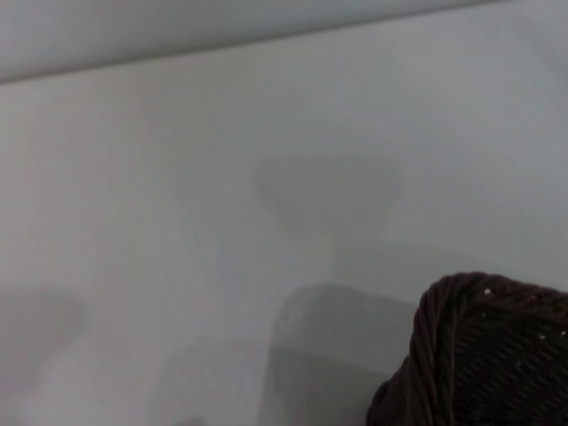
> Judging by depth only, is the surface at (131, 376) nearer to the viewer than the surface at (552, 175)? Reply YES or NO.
YES
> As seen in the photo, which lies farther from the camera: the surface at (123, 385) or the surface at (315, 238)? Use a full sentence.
Comparing the surface at (315, 238) and the surface at (123, 385), the more distant object is the surface at (315, 238).
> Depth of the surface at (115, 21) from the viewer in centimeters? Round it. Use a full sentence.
From where the picture was taken, the surface at (115, 21) is about 37 cm away.
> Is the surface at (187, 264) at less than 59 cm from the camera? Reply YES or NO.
YES
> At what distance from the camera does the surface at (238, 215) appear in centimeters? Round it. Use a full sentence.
In camera coordinates, the surface at (238, 215) has a depth of 35 cm.
